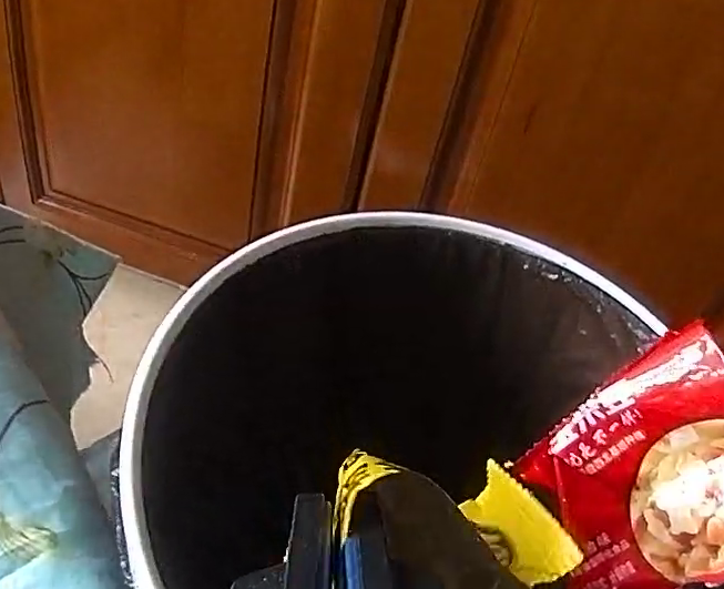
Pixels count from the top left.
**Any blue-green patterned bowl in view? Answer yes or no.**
No

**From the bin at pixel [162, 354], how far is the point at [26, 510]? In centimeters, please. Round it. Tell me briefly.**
6 cm or so.

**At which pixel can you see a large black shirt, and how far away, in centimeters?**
I can't spot any large black shirt.

